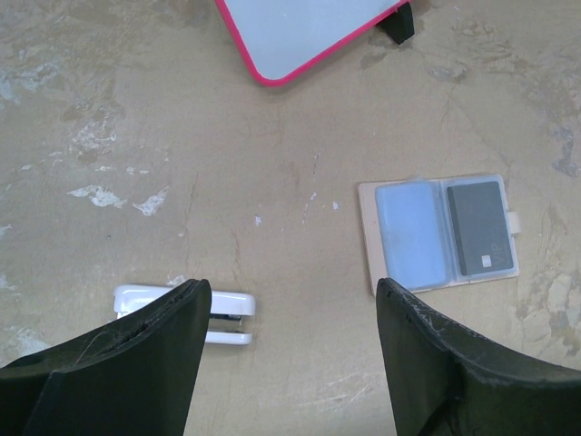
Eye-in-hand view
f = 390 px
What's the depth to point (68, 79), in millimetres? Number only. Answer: 326
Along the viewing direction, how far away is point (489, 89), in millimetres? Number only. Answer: 401
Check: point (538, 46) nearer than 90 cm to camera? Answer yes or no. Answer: Yes.
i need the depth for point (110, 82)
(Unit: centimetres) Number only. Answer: 33.2
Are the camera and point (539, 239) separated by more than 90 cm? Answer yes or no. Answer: No.
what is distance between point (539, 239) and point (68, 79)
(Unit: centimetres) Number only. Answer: 46.2
